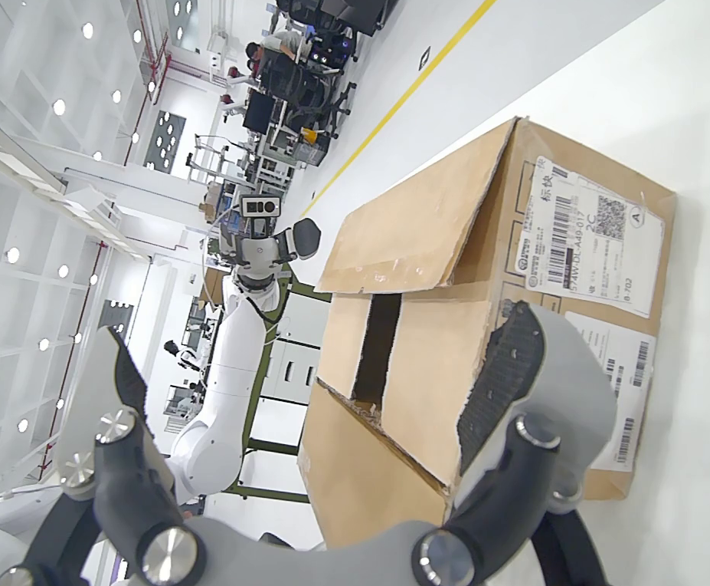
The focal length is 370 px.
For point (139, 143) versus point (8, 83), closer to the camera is point (8, 83).
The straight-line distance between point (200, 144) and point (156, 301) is 2.85m.
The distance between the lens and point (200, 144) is 5.95m.
